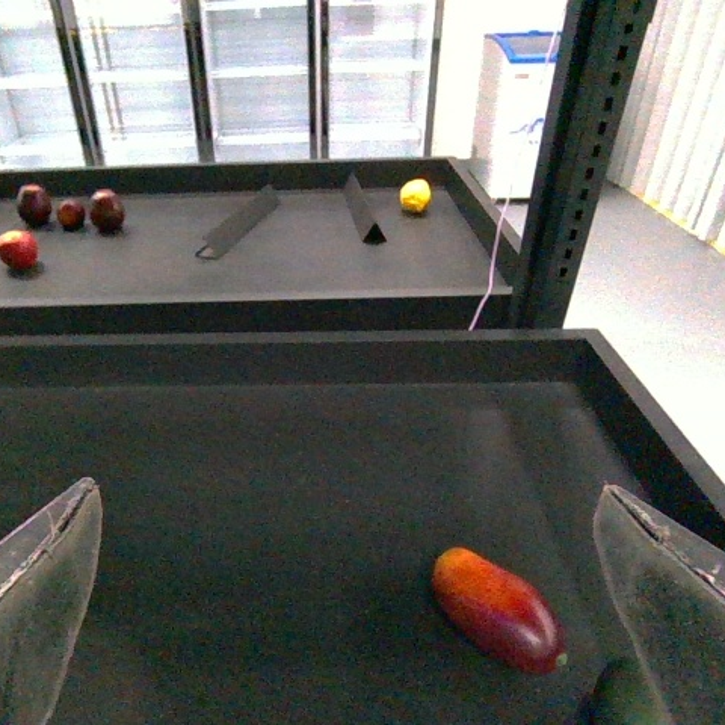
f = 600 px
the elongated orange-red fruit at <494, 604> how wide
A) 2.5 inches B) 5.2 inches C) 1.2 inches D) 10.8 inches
A
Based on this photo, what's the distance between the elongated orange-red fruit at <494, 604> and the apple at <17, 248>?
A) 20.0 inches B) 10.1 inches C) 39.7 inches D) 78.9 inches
C
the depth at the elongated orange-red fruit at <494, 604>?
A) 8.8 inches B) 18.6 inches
B
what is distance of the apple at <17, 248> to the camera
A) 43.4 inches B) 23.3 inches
A
